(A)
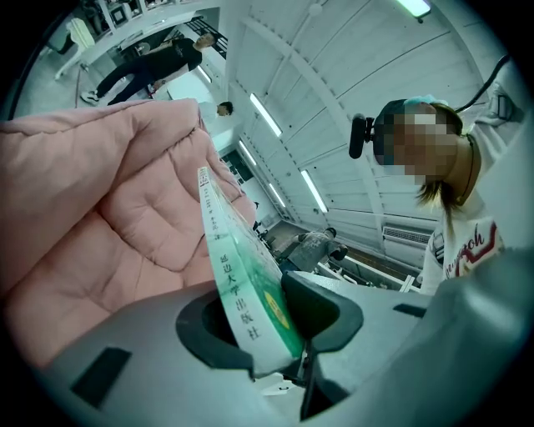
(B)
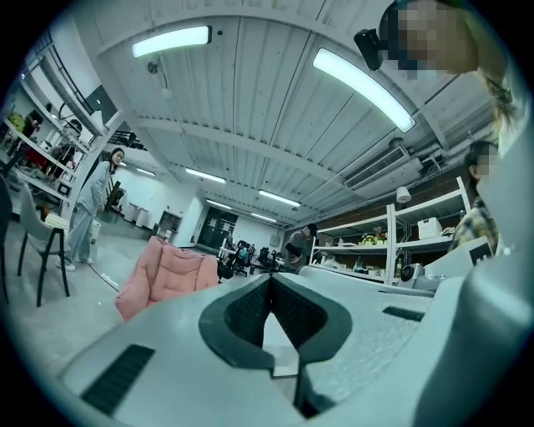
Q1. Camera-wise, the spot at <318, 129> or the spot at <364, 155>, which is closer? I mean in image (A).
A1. That's the spot at <364, 155>.

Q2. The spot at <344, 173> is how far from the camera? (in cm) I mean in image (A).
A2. Approximately 269 cm.

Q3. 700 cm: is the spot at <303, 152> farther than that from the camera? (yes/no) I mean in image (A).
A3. No.

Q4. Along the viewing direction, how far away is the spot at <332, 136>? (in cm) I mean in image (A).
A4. Its depth is about 230 cm.

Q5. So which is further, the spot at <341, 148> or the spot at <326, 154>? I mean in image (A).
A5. That would be the spot at <326, 154>.

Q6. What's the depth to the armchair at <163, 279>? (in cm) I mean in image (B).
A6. I'd say 74 cm.

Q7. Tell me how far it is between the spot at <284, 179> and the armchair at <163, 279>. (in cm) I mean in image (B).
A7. Around 311 cm, point to point.

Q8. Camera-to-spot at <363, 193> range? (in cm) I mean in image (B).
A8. I'd say 231 cm.

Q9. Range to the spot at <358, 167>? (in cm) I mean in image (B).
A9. About 211 cm.

